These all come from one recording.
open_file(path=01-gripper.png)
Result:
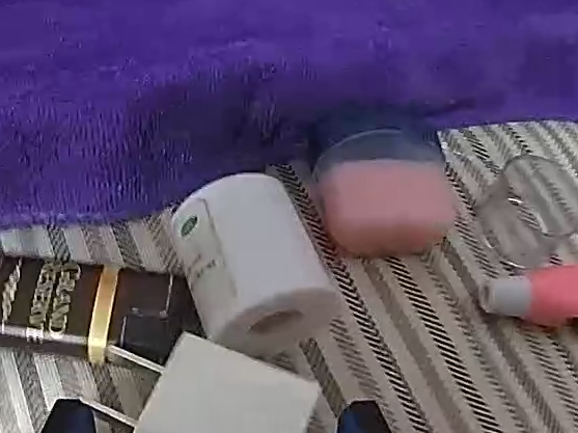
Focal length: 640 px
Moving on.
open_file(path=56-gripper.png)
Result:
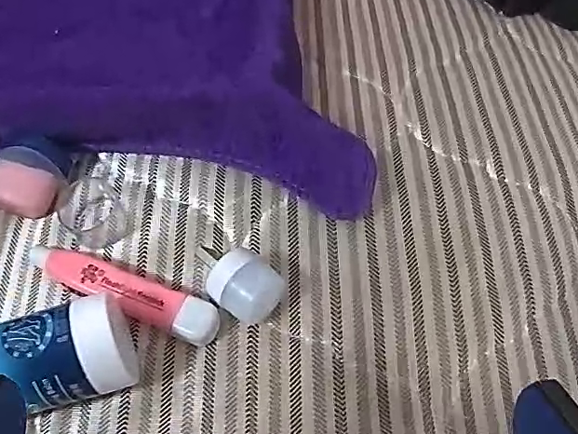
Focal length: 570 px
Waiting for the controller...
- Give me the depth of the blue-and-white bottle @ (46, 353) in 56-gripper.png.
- 7.0in.
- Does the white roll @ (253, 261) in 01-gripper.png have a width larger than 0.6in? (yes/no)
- Yes.
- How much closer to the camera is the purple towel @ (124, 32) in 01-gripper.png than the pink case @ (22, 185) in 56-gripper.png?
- 1.8in.
